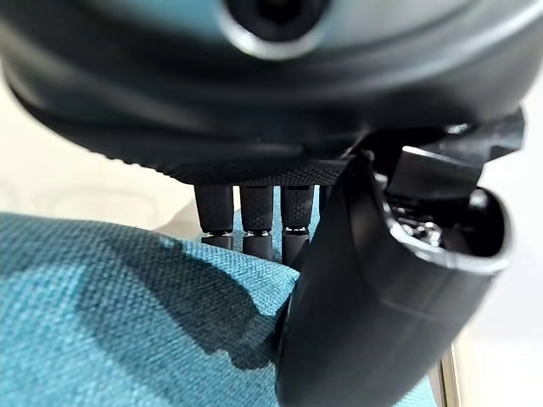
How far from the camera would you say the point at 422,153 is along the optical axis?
6.4 centimetres

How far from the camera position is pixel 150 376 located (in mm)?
73

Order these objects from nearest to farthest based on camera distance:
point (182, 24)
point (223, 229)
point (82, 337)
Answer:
point (182, 24), point (82, 337), point (223, 229)

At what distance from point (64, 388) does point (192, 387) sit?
0.108ft

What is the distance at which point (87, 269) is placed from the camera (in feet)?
0.240

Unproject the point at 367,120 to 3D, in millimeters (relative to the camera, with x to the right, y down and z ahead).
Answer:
(19, -21, 59)

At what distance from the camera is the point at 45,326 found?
0.205ft

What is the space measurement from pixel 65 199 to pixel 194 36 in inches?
10.40

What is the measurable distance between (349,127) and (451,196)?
0.109ft

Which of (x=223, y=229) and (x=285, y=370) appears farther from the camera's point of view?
(x=223, y=229)

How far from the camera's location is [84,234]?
0.252 ft

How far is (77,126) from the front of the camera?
61 millimetres

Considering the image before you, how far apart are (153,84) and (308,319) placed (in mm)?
75

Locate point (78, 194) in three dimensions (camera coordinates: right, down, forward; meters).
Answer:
(-0.195, -0.018, 0.244)

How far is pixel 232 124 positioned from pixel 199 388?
80mm

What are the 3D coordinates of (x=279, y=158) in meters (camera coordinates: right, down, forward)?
(-0.001, -0.015, 0.069)

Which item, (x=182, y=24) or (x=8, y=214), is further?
(x=8, y=214)

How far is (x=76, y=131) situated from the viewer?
2.44 inches

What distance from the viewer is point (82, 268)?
72mm

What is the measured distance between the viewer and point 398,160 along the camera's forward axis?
0.065 meters

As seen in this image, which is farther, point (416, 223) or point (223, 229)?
point (223, 229)

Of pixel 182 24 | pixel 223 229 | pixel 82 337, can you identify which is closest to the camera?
pixel 182 24
